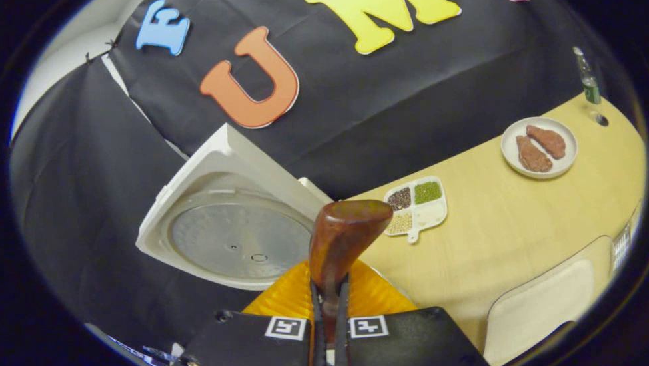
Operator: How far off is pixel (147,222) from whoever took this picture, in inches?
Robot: 6.2 in or so.
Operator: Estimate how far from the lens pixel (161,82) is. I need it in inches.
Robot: I'd say 19.7 in.
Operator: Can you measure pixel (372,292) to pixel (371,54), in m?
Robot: 0.591 m
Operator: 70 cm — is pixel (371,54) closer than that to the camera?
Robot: yes
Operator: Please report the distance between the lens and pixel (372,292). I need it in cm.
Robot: 9.6 cm.
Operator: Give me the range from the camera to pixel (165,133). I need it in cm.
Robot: Pixel (165,133) sits about 62.2 cm away.
